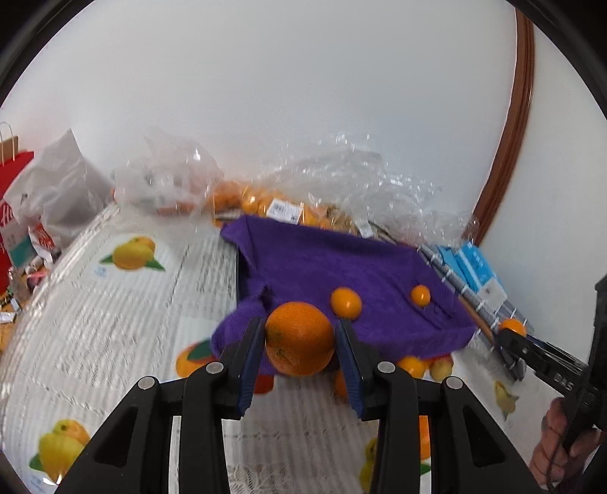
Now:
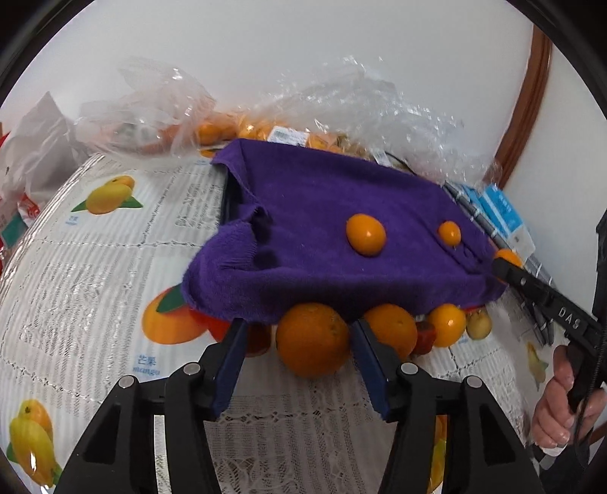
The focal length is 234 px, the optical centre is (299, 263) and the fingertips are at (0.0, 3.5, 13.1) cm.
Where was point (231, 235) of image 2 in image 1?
[249, 311]
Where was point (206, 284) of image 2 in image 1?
[230, 342]
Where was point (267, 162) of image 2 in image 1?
[268, 238]
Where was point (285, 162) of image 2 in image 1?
[282, 237]
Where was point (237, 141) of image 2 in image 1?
[243, 218]
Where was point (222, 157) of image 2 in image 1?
[232, 234]
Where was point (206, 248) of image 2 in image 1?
[230, 318]
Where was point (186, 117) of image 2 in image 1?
[201, 193]
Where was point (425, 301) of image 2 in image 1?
[391, 355]
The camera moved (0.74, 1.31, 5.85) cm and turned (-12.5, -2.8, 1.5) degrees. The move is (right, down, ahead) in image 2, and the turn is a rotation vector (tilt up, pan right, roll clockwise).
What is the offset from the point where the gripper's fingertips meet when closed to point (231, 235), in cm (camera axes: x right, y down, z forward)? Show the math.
Same point in image 1: (249, 311)
Lens distortion: small
Without the rotation = (249, 311) rotated by (12.5, 2.8, -1.5) degrees = (262, 260)
Parallax in x = 262 - 231 = 31 px
Pixels from centre = 262 - 299 = -37 px
Depth = (focal length * move right - pixels from centre * move ahead) / parallax = (234 * 0.74 - (-37) * 5.85) / 31 = (173.16 - (-216.45)) / 31 = 389.61 / 31 = 12.6 cm
Right of the camera ~ -3.8 cm
Down from the camera ~ -1.6 cm
From the fingertips = (right, down, depth) - fingertips = (-3.8, -1.6, 12.6) - (0.0, 3.5, 13.1) = (-3.8, -5.1, -0.5) cm
Would the fingertips close on that exact spot? no
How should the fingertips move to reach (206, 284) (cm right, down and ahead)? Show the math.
Same point in image 1: (230, 342)
Lens distortion: small
Without the rotation = (230, 342) rotated by (12.5, 2.8, -1.5) degrees = (247, 289)
Parallax in x = 247 - 206 = 41 px
Pixels from centre = 247 - 299 = -52 px
Depth = (focal length * move right - pixels from centre * move ahead) / parallax = (234 * 0.74 - (-52) * 5.85) / 41 = (173.16 - (-304.2)) / 41 = 477.36 / 41 = 11.6 cm
Right of the camera ~ -4.9 cm
Down from the camera ~ 1.1 cm
From the fingertips = (right, down, depth) - fingertips = (-4.9, 1.1, 11.6) - (0.0, 3.5, 13.1) = (-4.9, -2.4, -1.5) cm
Would the fingertips close on that exact spot? no
